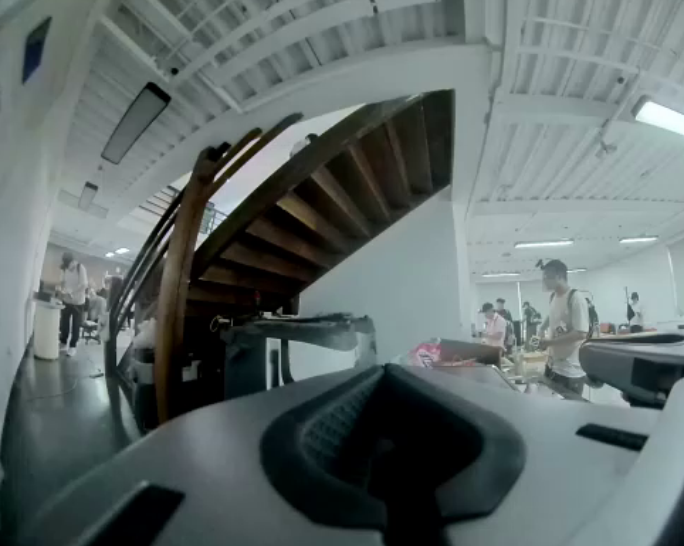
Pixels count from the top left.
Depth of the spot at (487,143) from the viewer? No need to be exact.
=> 1.3 m
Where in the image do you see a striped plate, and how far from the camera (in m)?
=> I can't find the striped plate in this picture.
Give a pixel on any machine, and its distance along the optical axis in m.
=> (297,328), 1.1 m
